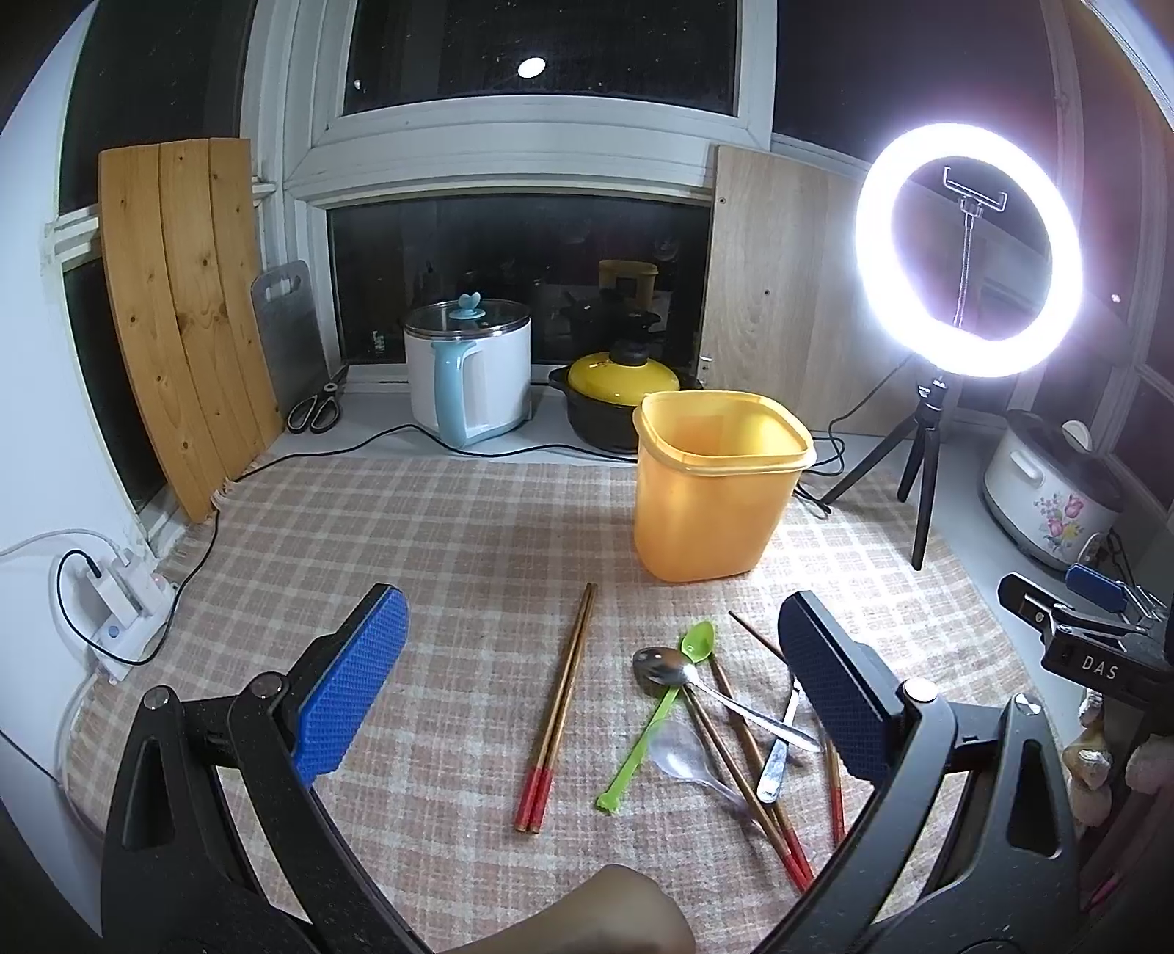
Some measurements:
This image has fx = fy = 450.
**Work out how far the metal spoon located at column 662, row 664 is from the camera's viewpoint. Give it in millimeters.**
320mm, roughly.

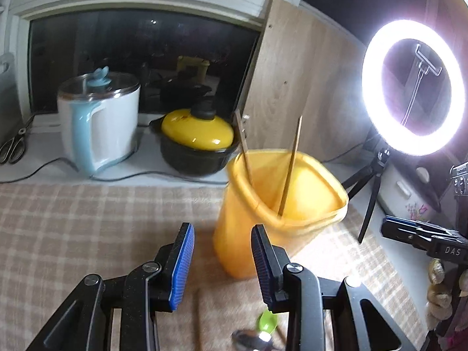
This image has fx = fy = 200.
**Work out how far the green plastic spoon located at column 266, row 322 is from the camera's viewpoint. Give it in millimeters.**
206mm, roughly.

